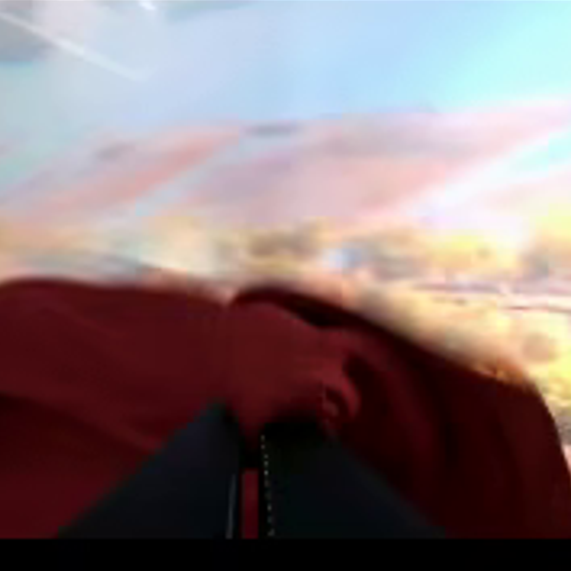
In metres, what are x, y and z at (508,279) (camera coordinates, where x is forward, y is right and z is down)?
(0.310, 0.091, -0.003)

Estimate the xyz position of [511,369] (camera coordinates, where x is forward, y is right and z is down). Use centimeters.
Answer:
(30.1, 9.0, 3.4)

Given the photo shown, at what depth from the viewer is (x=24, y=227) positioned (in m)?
0.531

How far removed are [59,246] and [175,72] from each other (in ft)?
0.469

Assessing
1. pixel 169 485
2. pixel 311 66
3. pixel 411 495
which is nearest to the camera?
pixel 169 485

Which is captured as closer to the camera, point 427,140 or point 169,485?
point 169,485

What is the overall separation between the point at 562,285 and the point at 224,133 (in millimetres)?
210

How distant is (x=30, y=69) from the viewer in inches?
22.19

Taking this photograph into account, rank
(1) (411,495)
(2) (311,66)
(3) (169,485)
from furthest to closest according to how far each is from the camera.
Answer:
(2) (311,66) > (1) (411,495) > (3) (169,485)

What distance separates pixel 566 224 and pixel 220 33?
0.238 metres

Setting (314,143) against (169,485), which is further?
(314,143)

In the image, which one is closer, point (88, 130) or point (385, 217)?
point (385, 217)

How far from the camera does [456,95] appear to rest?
33.8 centimetres

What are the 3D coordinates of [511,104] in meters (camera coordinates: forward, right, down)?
(0.322, 0.095, -0.076)

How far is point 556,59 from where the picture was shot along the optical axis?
0.314 metres

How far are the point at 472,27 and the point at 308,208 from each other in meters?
0.111

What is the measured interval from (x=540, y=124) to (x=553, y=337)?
3.48 inches

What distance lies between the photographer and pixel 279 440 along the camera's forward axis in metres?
0.159

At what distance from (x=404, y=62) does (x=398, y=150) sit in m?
0.043

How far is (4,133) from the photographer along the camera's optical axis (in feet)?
1.875

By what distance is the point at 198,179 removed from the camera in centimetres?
43.0

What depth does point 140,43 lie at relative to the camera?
484 millimetres

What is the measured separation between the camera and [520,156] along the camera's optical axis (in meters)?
0.316
